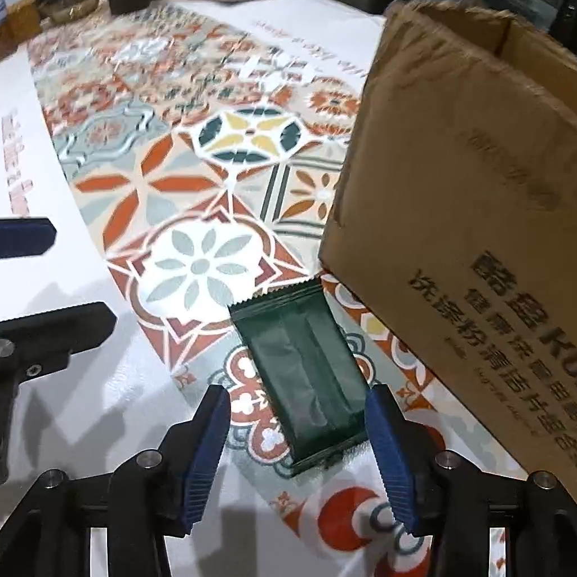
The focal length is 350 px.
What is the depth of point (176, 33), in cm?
37.2
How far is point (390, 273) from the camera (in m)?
0.156
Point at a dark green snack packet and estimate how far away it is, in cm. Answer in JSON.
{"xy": [315, 385], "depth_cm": 16.4}
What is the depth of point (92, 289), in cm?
18.5
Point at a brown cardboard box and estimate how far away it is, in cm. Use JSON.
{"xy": [513, 220], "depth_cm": 8.9}
